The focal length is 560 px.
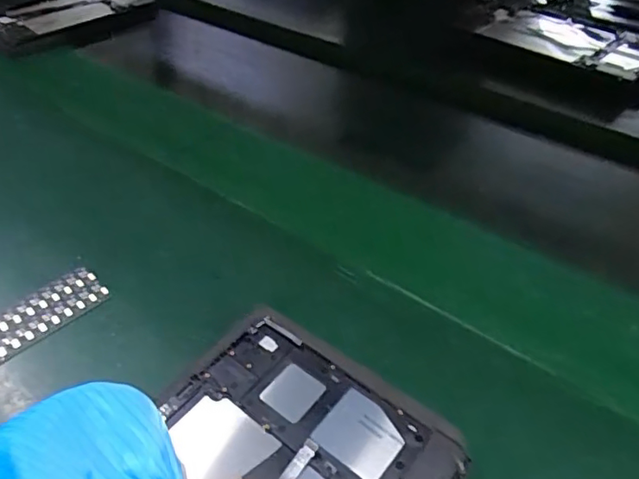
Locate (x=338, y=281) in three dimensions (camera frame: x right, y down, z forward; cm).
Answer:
(1.4, 3.2, 43.0)

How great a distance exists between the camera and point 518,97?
0.710m

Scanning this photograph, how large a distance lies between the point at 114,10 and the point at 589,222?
0.718 meters

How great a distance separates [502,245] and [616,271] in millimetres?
95

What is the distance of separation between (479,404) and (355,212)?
0.586 ft

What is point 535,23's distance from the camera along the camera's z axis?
0.812 m

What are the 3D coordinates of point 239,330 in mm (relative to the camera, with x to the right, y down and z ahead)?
(-52, 59, 361)

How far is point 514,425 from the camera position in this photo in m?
0.354

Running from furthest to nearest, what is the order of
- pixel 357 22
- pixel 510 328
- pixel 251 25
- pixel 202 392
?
pixel 357 22
pixel 251 25
pixel 510 328
pixel 202 392

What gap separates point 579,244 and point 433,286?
0.156 metres

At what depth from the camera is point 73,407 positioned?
0.249 metres

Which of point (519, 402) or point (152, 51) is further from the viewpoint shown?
point (152, 51)

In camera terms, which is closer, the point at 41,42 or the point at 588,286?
the point at 588,286

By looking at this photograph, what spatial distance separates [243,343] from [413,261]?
6.20 inches

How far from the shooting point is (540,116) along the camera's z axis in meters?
0.681

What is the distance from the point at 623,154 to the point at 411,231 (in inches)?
12.45

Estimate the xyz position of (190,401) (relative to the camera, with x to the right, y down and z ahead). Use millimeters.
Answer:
(-76, 95, 322)

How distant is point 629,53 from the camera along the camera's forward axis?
0.735 meters

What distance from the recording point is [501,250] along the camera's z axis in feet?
1.548

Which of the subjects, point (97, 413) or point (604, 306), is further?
point (604, 306)

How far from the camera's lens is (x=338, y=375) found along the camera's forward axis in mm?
342

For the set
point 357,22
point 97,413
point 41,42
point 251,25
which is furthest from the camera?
point 357,22

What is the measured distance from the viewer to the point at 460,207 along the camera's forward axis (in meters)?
0.490
